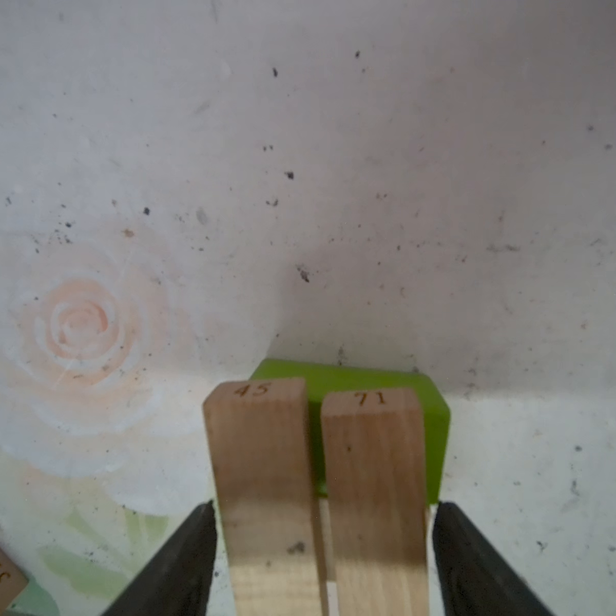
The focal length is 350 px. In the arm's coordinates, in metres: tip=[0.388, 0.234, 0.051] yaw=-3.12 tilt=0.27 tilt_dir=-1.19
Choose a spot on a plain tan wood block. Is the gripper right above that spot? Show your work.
Plain tan wood block: at (254, 411)
Where the gripper would land: (322, 522)
Gap right in the image ≈ -0.014 m
Gap up in the image ≈ 0.033 m
Image right, in the arm's axes = (cos(yaw), sin(yaw)) = (cos(-3.12), sin(-3.12)) = (-1.000, -0.022)
Image up, in the arm's axes = (-sin(yaw), cos(yaw)) = (0.022, -1.000)
Move = gap right * image right + gap up * image up = -0.014 * (-1.000, -0.022) + 0.033 * (0.022, -1.000) = (0.015, -0.033) m
New position = tip + move = (0.388, 0.234) + (0.015, -0.033) = (0.403, 0.201) m
Distance to move = sqrt(0.015^2 + (-0.033)^2) = 0.036 m
Lined up (within 0.02 m)? 0.036 >= 0.02, so no
